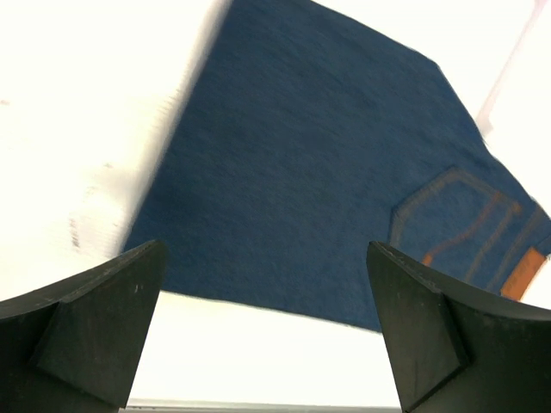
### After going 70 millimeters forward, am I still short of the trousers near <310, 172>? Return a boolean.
True

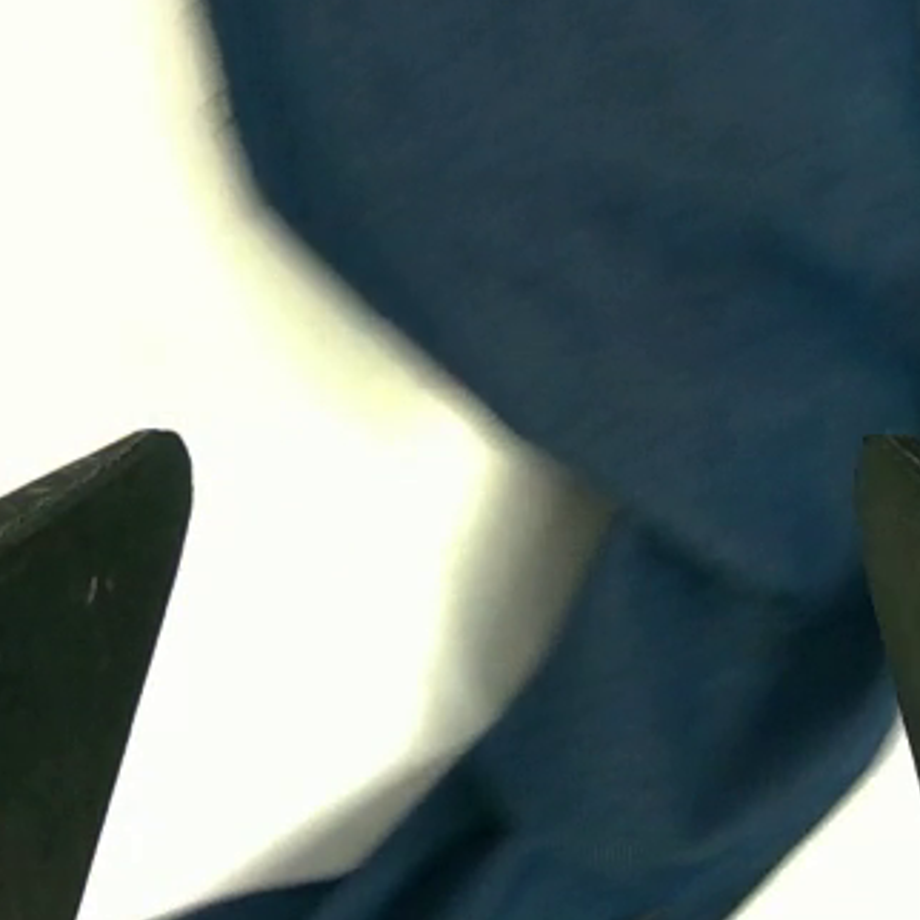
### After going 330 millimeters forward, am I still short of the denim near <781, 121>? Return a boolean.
False

